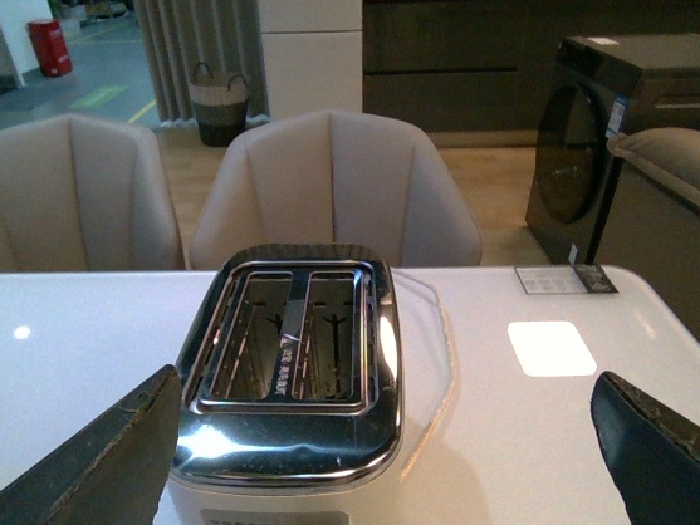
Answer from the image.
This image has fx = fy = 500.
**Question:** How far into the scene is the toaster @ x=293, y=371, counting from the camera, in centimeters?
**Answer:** about 33.3 cm

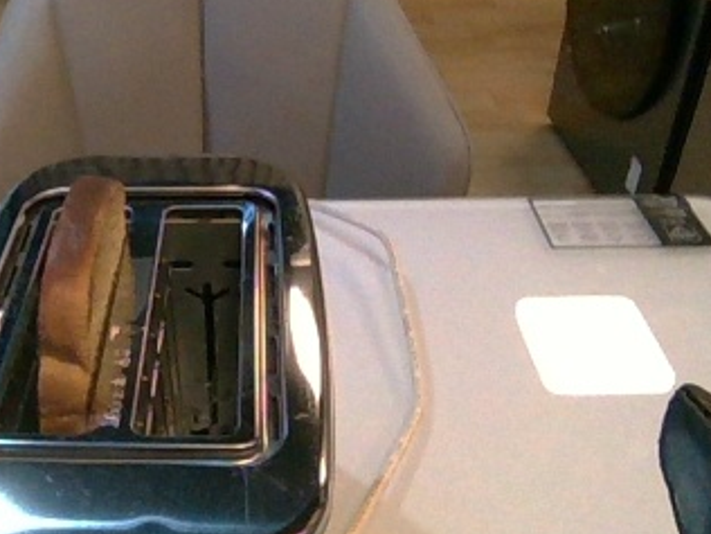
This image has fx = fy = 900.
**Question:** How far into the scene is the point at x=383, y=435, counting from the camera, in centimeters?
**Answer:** about 57.6 cm

